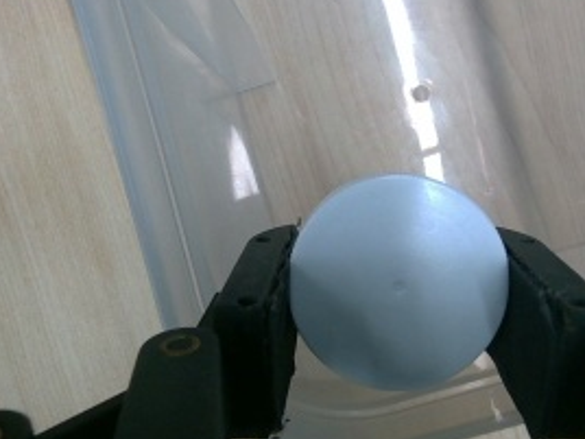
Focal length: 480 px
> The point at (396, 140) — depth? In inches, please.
Maybe 7.1 in.
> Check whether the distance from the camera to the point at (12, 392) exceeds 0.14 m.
yes
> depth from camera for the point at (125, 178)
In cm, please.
19.5 cm from the camera.
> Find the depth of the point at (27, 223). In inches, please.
That's 7.9 in.
